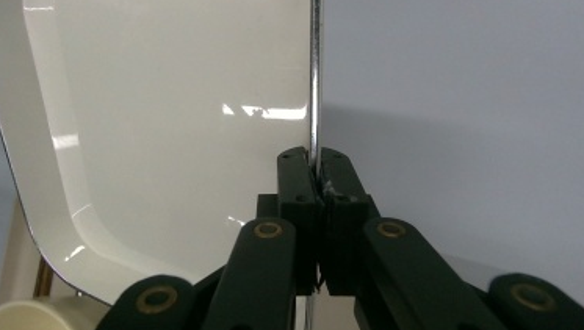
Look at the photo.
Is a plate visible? Yes.
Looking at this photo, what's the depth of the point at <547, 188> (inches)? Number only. 6.3
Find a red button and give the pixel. Red button not visible.
